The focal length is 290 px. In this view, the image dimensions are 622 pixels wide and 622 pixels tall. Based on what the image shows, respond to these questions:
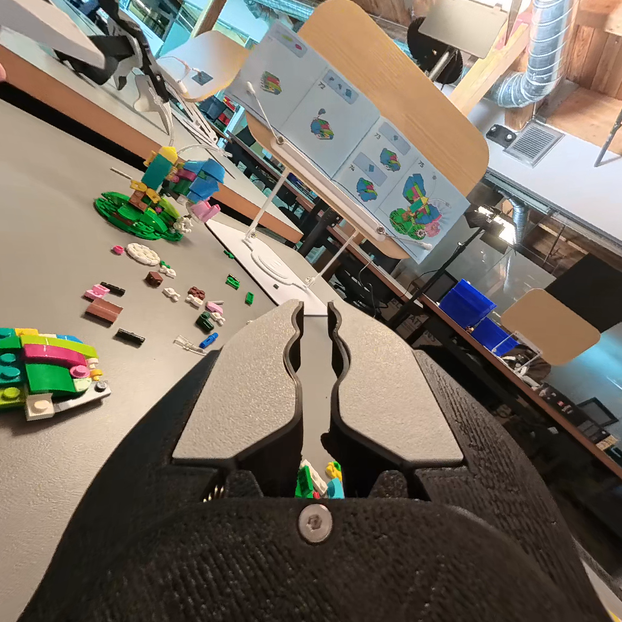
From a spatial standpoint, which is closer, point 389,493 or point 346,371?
point 389,493

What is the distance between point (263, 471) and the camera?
6.9 centimetres

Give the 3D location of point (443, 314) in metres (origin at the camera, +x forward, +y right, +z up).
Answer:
(1.557, 0.722, -0.022)

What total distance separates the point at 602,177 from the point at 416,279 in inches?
81.28

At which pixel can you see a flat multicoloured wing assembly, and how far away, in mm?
(34, 367), 130 mm

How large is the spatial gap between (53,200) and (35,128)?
0.536 feet

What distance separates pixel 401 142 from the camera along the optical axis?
44.5 centimetres

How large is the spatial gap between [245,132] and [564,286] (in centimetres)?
395.4

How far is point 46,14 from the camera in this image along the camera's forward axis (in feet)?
0.48

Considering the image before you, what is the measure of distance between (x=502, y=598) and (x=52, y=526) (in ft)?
0.46

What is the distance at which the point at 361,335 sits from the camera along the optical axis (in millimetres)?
102

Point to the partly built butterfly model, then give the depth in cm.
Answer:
(147,205), 31.2 cm

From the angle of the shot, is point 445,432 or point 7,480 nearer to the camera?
point 445,432

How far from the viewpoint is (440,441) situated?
0.215ft

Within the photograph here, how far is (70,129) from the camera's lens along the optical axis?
0.40m

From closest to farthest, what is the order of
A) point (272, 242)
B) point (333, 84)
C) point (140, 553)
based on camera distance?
point (140, 553), point (333, 84), point (272, 242)

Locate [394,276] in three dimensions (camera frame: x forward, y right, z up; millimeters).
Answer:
(4194, 1221, 484)

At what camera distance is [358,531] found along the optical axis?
47 millimetres

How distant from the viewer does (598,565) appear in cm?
258.7
